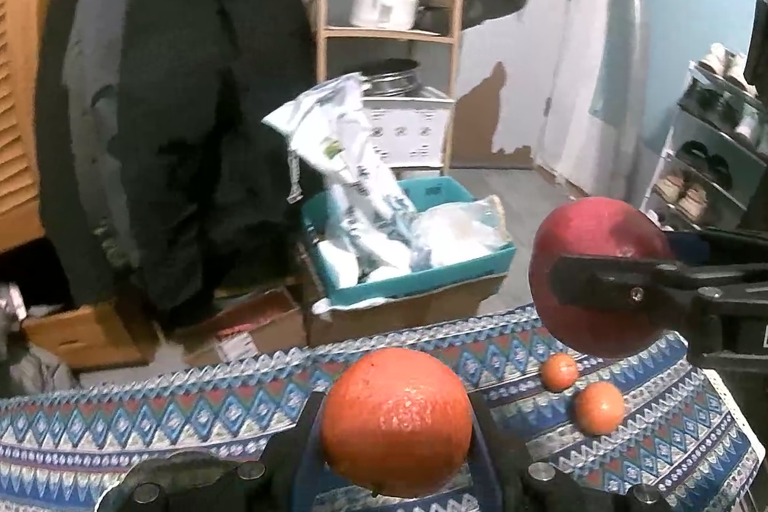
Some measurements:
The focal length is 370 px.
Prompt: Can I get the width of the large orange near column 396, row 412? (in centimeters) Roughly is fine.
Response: 4 centimeters

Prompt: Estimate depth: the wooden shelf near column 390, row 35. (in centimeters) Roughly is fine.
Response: 59 centimeters

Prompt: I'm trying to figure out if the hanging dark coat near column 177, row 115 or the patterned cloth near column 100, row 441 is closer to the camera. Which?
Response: the patterned cloth

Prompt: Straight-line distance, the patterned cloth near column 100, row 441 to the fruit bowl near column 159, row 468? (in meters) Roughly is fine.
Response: 0.11 meters

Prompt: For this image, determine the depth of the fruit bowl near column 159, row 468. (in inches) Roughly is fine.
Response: 11 inches

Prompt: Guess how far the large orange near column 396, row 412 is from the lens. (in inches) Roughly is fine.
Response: 4 inches

